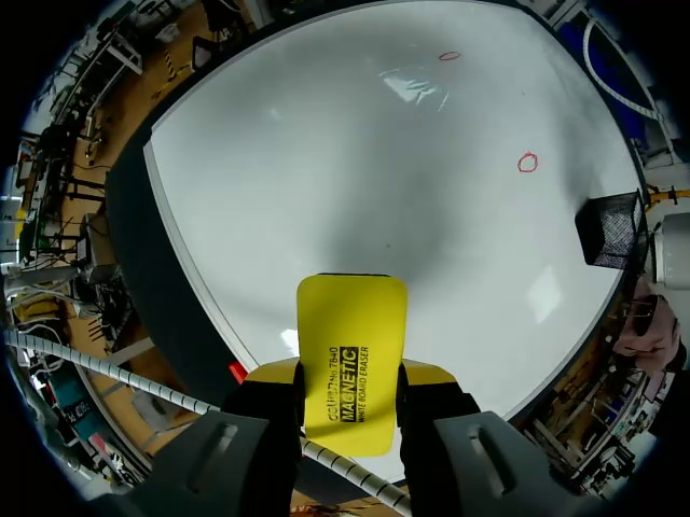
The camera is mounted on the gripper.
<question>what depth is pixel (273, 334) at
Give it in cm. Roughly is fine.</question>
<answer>19 cm</answer>
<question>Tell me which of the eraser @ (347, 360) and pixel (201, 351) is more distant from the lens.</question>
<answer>pixel (201, 351)</answer>
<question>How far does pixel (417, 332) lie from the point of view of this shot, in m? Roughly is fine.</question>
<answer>0.19 m</answer>
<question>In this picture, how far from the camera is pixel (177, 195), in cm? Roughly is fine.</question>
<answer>18 cm</answer>
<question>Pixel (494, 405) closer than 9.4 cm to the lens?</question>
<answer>no</answer>
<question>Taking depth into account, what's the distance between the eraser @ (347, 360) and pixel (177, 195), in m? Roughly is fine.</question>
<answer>0.23 m</answer>
